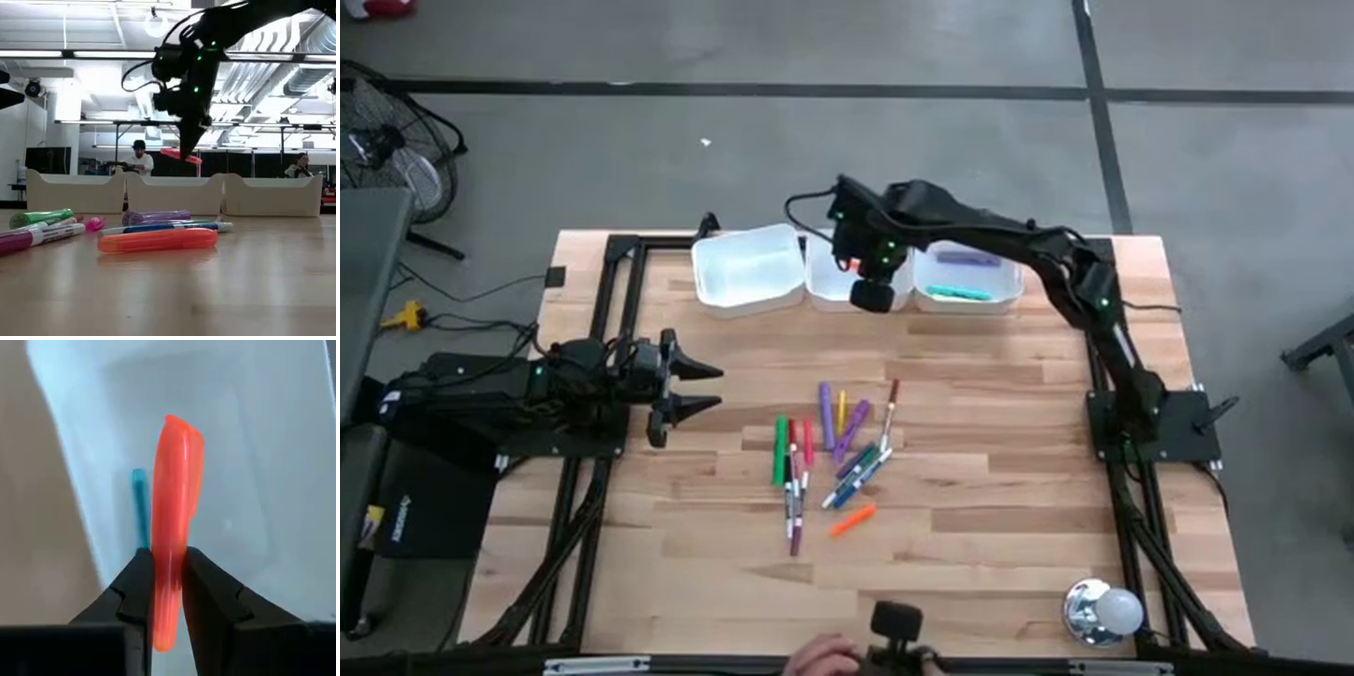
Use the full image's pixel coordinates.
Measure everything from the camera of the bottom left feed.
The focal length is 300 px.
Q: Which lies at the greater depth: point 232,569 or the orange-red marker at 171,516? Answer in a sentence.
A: Of point 232,569 and the orange-red marker at 171,516, the more remote from the camera is point 232,569.
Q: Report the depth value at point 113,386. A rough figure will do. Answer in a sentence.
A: The camera's distance to point 113,386 comes out to 202 mm.
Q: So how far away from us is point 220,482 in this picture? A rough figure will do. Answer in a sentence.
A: From the lens, point 220,482 is about 229 mm away.
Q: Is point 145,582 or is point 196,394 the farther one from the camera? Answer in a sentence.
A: Comparing point 145,582 with point 196,394, the object at greater depth is point 196,394.
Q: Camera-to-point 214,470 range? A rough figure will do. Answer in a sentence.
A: Point 214,470 lies at roughly 227 mm from the camera.
